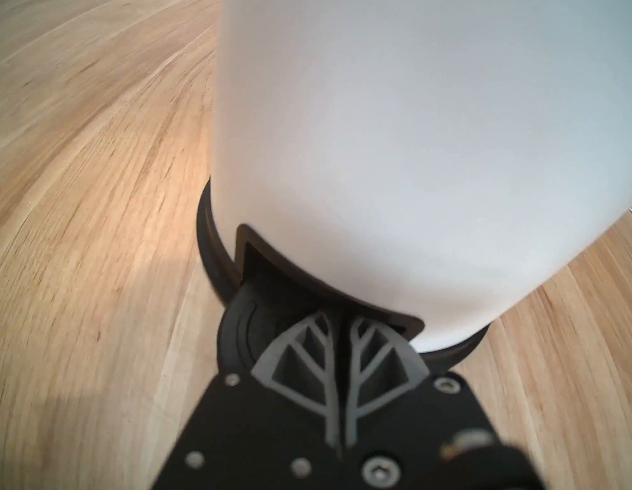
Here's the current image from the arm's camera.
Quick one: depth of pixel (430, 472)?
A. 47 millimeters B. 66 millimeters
A

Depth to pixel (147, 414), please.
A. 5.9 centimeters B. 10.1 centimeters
B

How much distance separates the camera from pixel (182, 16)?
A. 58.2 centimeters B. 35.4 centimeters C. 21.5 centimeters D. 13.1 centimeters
B

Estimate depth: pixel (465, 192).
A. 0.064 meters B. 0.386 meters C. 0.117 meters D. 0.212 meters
A

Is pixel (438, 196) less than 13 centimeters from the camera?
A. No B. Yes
B

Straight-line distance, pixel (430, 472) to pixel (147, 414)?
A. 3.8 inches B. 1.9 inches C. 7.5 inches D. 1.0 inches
A

